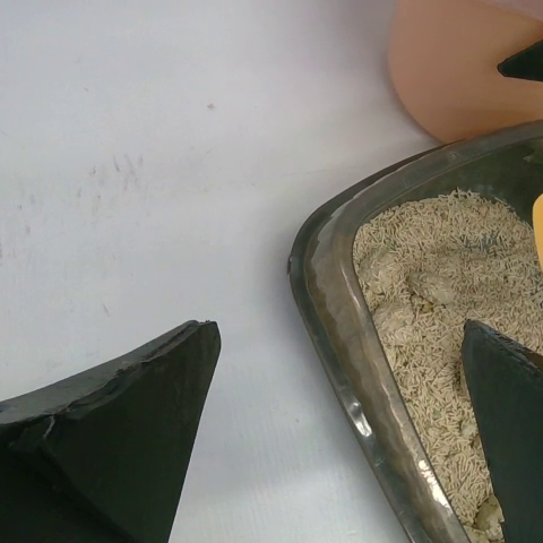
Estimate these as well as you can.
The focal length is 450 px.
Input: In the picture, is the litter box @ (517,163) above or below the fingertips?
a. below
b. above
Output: b. above
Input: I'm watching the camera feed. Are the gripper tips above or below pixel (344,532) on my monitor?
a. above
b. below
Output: a. above
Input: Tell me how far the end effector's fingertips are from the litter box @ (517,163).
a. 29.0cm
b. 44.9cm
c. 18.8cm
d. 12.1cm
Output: a. 29.0cm
